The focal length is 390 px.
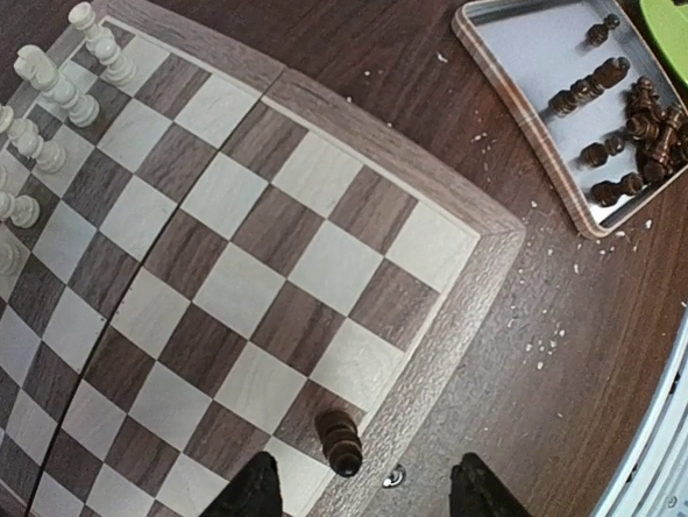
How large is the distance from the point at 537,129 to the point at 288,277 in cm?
16.3

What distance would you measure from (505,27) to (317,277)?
0.694ft

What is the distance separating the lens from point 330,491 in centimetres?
15.4

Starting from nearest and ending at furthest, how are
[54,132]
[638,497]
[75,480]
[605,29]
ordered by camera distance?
[75,480]
[54,132]
[638,497]
[605,29]

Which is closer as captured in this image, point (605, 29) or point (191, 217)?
point (191, 217)

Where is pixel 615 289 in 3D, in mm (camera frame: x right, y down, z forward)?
(170, 18, 205)

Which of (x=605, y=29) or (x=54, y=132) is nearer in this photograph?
(x=54, y=132)

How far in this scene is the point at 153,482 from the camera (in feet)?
0.48

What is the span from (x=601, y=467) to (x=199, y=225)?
274 millimetres

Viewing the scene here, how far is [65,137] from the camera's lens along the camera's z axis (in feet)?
0.53

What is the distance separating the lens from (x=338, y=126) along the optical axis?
17.3 cm

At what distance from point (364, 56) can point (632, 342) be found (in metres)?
0.24

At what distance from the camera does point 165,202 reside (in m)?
0.16

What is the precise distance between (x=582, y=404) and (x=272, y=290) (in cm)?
19.1

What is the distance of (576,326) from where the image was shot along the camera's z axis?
20.0 centimetres

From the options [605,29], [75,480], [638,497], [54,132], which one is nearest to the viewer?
[75,480]

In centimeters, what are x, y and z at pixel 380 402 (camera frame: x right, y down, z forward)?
(1.5, 6.2, 16.1)

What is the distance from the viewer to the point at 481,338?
0.635ft

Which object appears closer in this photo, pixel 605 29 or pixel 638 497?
pixel 638 497

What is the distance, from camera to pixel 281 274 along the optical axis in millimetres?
163

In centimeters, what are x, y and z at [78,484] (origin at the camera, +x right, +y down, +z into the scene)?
(-13.2, 10.9, 14.1)

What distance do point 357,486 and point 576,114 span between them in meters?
0.26

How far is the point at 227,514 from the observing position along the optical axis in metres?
0.06
